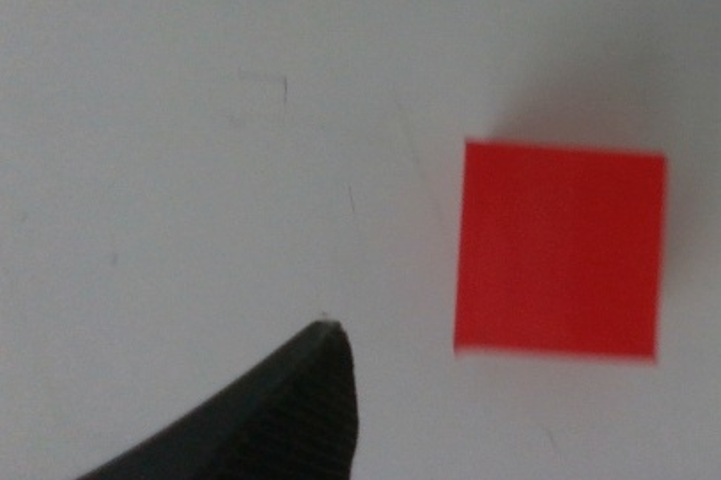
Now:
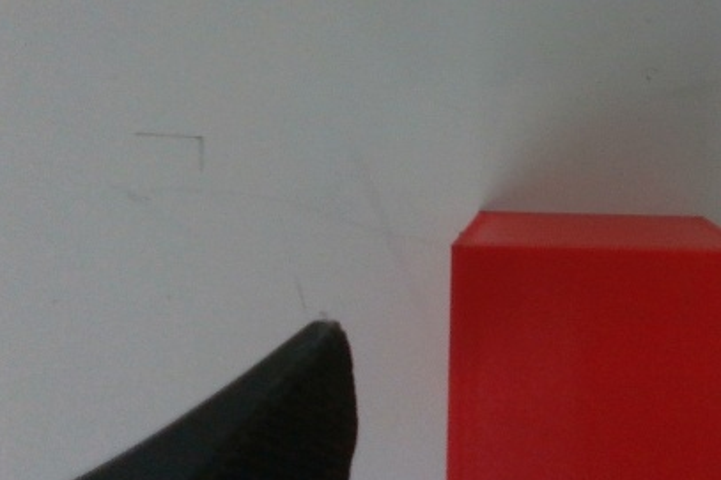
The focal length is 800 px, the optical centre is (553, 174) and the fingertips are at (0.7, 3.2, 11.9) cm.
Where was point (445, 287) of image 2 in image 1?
[456, 196]
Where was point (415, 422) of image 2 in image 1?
[431, 299]
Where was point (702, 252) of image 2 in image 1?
[628, 156]
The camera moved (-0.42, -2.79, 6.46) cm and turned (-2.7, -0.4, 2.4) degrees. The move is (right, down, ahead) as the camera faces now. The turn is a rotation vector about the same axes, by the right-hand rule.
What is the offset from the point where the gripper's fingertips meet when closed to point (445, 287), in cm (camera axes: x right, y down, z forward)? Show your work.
In image 1: (456, 196)
Lens distortion: small
Without the rotation = (456, 196) rotated by (2.7, 0.4, -2.4) degrees = (462, 162)
Disparity in y = 162 - 287 = -125 px
Pixels from centre = 162 - 174 = -12 px
Depth = (focal length * move down - pixels from centre * move ahead) / disparity = (800 * (-2.79) - (-12) * 6.46) / (-125) = (-2232 - (-77.52)) / (-125) = -2154.48 / (-125) = 17.2 cm
Right of the camera = (x - centre x) * depth / focal length = (445 - 553) * 17.2 / 800 = -2.3 cm
Down from the camera = (y - centre y) * depth / focal length = (287 - 174) * 17.2 / 800 = 2.4 cm
Offset = (right, down, depth) - fingertips = (-2.3, 2.4, 17.2) - (0.7, 3.2, 11.9) = (-3.0, -0.8, 5.3) cm
Between the fingers? no
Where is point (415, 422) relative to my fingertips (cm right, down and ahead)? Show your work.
In image 1: (431, 299)
Lens distortion: small
Without the rotation = (431, 299) rotated by (2.7, 0.4, -2.4) degrees = (442, 265)
Disparity in y = 265 - 422 = -157 px
Pixels from centre = 265 - 174 = 91 px
Depth = (focal length * move down - pixels from centre * move ahead) / disparity = (800 * (-2.79) - 91 * 6.46) / (-157) = (-2232 - 587.86) / (-157) = -2819.86 / (-157) = 18.0 cm
Right of the camera = (x - centre x) * depth / focal length = (415 - 553) * 18.0 / 800 = -3.1 cm
Down from the camera = (y - centre y) * depth / focal length = (422 - 174) * 18.0 / 800 = 5.6 cm
Offset = (right, down, depth) - fingertips = (-3.1, 5.6, 18.0) - (0.7, 3.2, 11.9) = (-3.8, 2.4, 6.1) cm
Between the fingers? no
